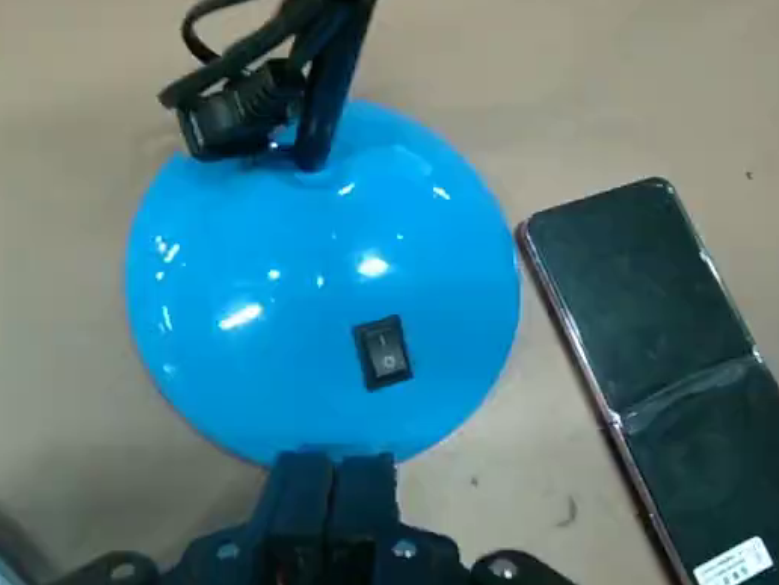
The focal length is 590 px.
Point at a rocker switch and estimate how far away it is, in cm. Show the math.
Pixel: (382, 352)
Opposite edges: (375, 320), (389, 384)
Size in pixels = √((389 − 375)² + (384 − 320)²) = 66 px
Real size ≈ 2.1 cm
Depth = focal length × real size ÷ size in pixels = 590 × 2.1 ÷ 66 = 18.8 cm
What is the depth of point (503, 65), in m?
0.256
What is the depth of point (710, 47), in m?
0.281
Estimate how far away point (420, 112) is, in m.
0.241
